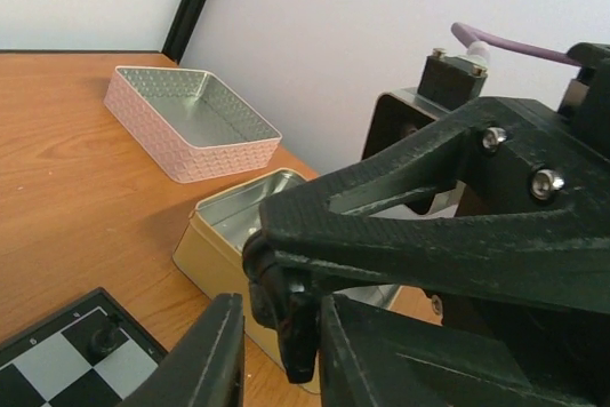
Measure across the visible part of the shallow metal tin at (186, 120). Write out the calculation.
True size ≈ 19.9 cm
Edges: (126, 66), (243, 171)
Size in the image = √((243 − 126)² + (171 − 66)²) = 157 px
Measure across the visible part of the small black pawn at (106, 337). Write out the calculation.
True size ≈ 2.9 cm
Edges: (93, 356), (120, 320)
Size in the image = √((120 − 93)² + (356 − 320)²) = 45 px
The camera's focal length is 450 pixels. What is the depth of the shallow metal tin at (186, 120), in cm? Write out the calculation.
Depth = focal length × true size ÷ size in the image = 450 × 19.9 ÷ 157 = 57.0 cm
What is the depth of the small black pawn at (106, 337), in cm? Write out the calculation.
Depth = focal length × true size ÷ size in the image = 450 × 2.9 ÷ 45 = 29.0 cm
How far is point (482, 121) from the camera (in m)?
0.120
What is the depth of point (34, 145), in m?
0.438
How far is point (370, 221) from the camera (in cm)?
9.5
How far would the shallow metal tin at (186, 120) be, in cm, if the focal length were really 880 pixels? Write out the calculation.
Depth = focal length × true size ÷ size in the image = 880 × 19.9 ÷ 157 = 111.5 cm
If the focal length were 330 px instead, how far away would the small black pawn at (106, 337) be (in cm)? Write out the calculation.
Depth = focal length × true size ÷ size in the image = 330 × 2.9 ÷ 45 = 21.3 cm
